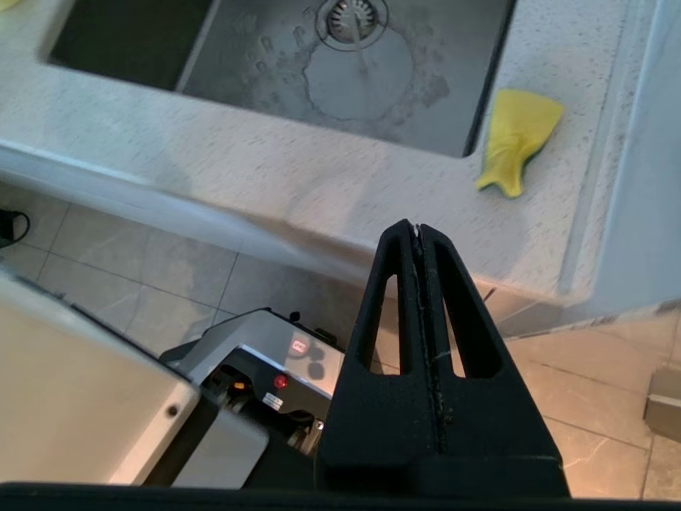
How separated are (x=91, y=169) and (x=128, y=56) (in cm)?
25.5

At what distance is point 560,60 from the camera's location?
427 mm

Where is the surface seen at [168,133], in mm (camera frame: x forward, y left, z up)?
(484, 180, 127)

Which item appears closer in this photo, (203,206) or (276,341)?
(203,206)

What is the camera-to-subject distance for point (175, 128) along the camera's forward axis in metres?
0.48

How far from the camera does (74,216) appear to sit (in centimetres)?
157.1

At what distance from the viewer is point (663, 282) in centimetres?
24.2

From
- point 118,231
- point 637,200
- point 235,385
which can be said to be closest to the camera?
point 637,200

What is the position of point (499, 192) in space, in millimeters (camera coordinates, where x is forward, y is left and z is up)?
(410, -145, 57)

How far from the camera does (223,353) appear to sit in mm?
1046

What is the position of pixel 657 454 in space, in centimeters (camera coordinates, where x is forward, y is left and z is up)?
(107.0, -78.7, -49.6)

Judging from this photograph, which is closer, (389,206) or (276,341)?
(389,206)

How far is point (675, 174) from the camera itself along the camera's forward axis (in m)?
0.26

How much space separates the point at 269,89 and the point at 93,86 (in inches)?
11.08

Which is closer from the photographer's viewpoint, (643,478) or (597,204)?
(597,204)

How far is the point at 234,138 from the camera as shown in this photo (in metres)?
0.47

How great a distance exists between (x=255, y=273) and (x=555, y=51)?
43.29 inches

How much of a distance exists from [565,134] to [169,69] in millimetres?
601

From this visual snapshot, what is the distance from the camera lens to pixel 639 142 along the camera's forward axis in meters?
0.33

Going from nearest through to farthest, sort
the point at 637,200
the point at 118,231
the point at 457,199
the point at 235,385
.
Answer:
the point at 637,200 → the point at 457,199 → the point at 235,385 → the point at 118,231

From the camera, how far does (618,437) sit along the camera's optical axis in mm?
1099

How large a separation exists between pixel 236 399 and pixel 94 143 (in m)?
0.69

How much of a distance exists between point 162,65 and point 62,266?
1.07 m
